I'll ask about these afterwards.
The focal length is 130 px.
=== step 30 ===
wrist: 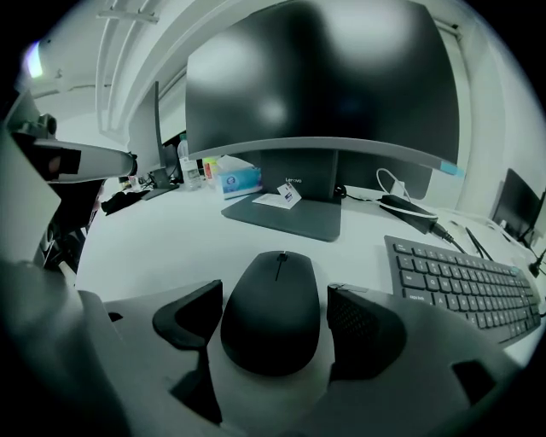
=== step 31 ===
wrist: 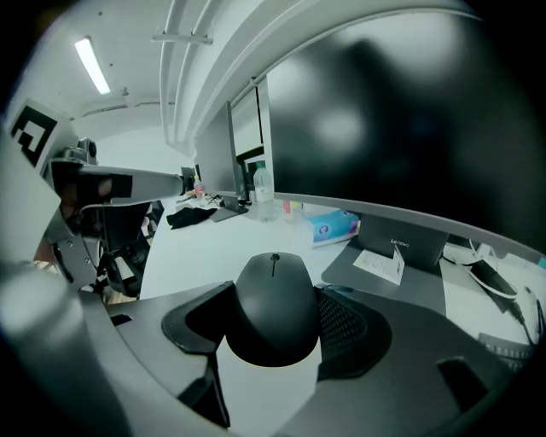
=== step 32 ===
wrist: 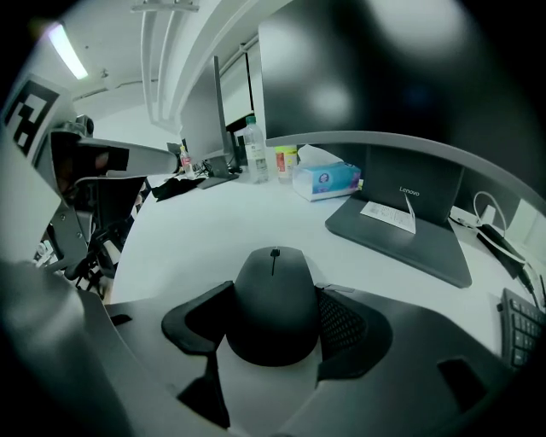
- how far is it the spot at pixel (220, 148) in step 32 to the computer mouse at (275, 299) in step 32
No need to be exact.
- 41cm
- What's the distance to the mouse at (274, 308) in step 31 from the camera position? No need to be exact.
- 8cm
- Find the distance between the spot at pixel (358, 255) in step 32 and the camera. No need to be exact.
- 13cm
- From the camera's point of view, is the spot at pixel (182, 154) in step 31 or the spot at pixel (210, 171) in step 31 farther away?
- The spot at pixel (182, 154) in step 31
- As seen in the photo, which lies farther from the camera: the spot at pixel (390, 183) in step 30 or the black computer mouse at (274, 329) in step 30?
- The spot at pixel (390, 183) in step 30
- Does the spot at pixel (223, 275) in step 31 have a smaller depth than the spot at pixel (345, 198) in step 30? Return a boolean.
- True
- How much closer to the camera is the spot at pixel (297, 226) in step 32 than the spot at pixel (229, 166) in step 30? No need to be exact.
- 16cm
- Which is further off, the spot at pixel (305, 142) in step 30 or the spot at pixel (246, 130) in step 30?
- The spot at pixel (246, 130) in step 30
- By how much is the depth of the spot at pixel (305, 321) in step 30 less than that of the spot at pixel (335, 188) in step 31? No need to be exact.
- 11cm
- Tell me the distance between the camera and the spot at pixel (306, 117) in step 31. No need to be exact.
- 19cm
